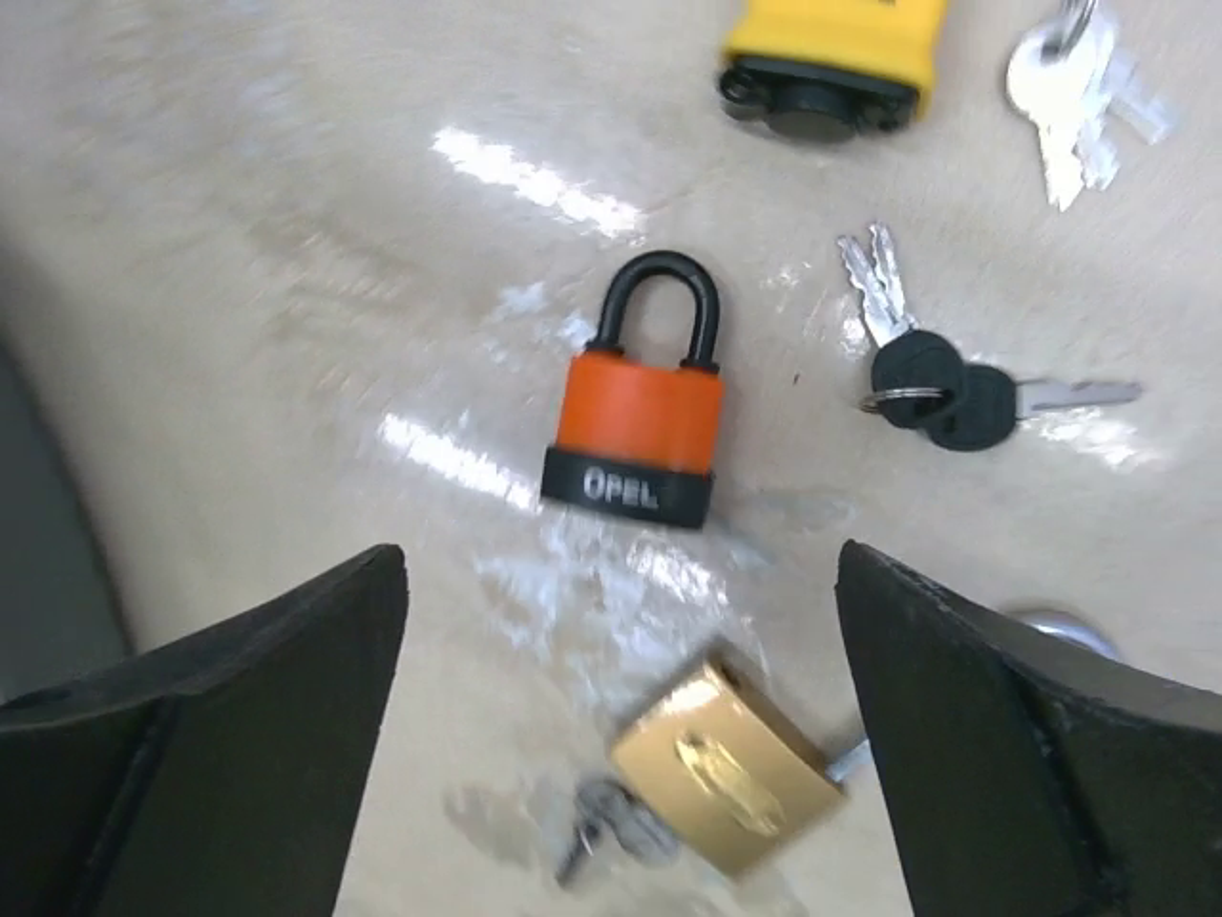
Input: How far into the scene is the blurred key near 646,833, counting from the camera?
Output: 24.2 centimetres
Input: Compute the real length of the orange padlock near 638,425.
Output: 7.1 centimetres
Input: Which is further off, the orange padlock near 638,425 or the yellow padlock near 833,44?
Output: the orange padlock
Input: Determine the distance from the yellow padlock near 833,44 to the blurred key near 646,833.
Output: 22.9 centimetres
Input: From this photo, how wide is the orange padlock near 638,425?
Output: 4.1 centimetres
